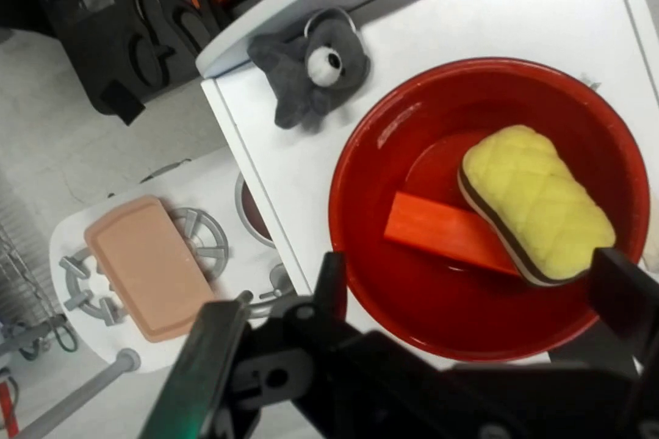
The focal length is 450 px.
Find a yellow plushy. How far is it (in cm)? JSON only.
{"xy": [537, 196], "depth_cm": 22.2}
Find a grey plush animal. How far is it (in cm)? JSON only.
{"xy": [320, 66], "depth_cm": 23.3}
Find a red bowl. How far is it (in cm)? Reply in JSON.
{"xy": [487, 332], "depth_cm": 25.2}
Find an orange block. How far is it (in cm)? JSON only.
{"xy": [445, 231], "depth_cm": 26.3}
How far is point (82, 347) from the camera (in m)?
1.320
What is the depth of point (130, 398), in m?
1.369
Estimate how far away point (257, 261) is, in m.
0.719
